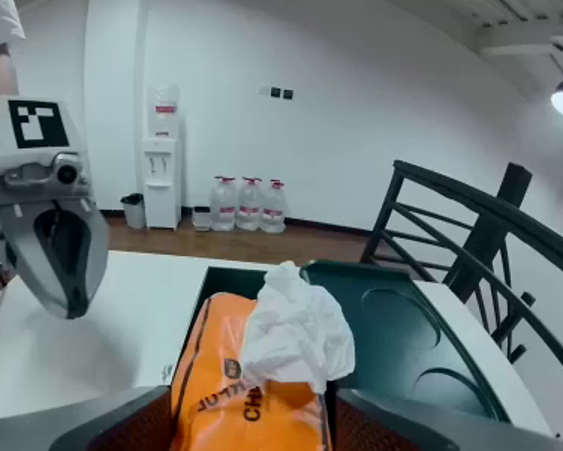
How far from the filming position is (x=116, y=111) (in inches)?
75.37

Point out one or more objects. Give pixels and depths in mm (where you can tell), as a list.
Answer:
- white tissue (289, 330)
- orange pack (244, 429): 81 mm

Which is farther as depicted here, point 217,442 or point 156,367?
point 156,367

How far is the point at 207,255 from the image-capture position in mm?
1894

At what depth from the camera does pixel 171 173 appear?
2010 mm

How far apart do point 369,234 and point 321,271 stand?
2.800 m

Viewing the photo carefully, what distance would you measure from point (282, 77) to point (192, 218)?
5.696 feet

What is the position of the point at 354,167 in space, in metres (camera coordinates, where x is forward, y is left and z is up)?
(2.543, -0.798, 0.655)

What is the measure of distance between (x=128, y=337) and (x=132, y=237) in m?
2.202

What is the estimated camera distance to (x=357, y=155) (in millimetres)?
2504

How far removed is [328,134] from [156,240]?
6.679ft

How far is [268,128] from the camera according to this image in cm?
230.8

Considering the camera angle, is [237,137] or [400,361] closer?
[400,361]

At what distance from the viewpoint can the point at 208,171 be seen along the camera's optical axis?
2.346 meters

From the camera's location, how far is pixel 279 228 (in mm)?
2454

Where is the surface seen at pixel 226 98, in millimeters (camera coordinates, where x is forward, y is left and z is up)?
(2152, 496, 1276)

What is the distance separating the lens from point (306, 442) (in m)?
0.081

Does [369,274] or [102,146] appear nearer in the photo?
[369,274]
